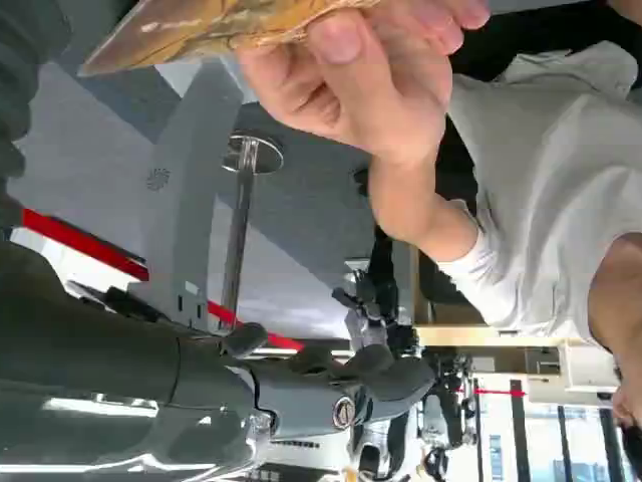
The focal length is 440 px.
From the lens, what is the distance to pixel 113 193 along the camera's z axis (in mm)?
2714

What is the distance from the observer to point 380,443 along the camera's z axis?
1572 millimetres

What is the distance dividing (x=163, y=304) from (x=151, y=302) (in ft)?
0.141

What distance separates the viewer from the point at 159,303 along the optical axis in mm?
1257

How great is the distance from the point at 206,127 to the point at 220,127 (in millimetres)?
87

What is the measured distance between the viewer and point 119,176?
8.225ft

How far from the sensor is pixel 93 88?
181.6 centimetres

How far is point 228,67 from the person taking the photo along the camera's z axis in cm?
162.7

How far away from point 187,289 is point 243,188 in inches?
33.29

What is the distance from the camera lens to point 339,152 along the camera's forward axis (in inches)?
84.69

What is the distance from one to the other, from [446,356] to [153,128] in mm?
3117

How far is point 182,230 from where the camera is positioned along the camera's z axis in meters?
1.360

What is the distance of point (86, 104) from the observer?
1.911m

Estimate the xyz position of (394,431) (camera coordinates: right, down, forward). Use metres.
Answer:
(0.283, 0.733, 1.662)

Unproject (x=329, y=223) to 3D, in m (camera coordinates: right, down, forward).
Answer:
(0.056, -0.118, 2.952)

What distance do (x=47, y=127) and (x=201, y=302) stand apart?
4.627ft

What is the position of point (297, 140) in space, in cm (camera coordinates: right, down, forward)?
(-11.4, -48.3, 208.4)

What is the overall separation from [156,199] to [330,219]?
1.596m
